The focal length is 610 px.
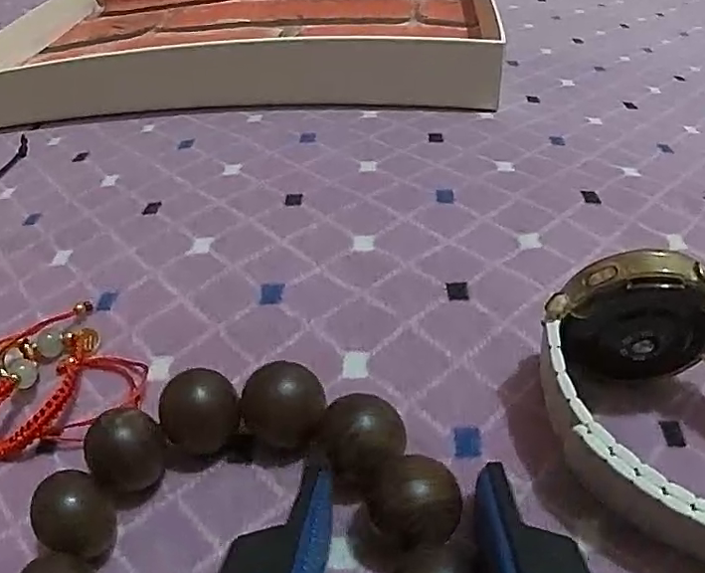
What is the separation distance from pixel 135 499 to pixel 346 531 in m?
0.049

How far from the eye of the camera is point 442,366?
0.155m

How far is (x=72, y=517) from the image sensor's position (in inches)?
4.29

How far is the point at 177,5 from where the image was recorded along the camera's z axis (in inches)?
18.31

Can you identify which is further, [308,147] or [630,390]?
[308,147]

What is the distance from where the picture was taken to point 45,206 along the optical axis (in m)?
0.230

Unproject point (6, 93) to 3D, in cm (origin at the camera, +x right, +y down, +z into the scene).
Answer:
(-19.2, -10.9, 29.0)

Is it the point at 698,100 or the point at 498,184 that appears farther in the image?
the point at 698,100

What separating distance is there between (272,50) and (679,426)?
0.228 metres

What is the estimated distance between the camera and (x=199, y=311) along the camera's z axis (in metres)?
0.175

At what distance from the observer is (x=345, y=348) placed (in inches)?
6.35

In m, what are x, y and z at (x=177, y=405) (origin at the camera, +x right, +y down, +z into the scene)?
(-0.039, 0.026, 0.131)

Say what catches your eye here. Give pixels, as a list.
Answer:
- red cord bracelet [40,388]
- wooden bead bracelet [288,497]

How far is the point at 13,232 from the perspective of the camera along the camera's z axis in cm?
21.7

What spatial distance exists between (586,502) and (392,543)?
4.5 cm

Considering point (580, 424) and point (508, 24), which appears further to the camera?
point (508, 24)

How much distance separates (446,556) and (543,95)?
0.255m

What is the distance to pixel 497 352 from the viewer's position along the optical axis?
0.157 m
